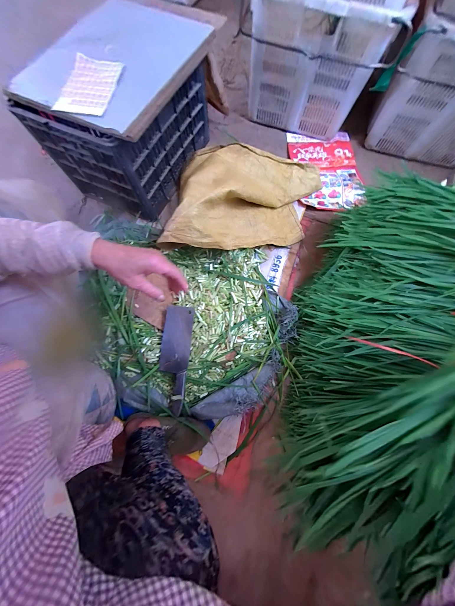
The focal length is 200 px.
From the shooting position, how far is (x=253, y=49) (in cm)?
63.3

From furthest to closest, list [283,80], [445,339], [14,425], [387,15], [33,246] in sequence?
1. [283,80]
2. [387,15]
3. [445,339]
4. [33,246]
5. [14,425]

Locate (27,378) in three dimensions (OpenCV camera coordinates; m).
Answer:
(-0.230, 0.087, 0.227)

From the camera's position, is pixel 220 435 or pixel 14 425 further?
pixel 220 435

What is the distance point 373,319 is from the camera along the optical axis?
19.47 inches

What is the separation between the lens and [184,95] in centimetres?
61.7

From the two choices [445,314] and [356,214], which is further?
[356,214]

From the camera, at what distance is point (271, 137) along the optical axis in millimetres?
855

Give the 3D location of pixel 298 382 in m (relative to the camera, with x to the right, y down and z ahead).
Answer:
(0.210, 0.238, 0.588)

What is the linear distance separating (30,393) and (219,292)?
18.43 inches

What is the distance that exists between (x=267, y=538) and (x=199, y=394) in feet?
1.306

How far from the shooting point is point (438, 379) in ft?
1.046

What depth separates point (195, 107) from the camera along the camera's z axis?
26.88 inches

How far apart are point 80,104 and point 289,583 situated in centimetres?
126.2

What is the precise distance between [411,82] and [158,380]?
1.195m

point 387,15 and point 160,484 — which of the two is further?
point 387,15

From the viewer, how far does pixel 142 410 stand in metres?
0.570

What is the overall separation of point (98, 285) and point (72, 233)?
0.456 metres

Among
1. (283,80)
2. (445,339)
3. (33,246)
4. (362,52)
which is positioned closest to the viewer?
(33,246)

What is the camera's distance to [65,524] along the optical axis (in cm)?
17.7

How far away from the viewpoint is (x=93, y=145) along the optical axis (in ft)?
1.645

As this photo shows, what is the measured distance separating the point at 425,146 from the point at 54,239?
1188 millimetres

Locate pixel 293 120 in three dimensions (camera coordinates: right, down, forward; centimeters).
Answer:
(26.7, -74.1, 80.1)
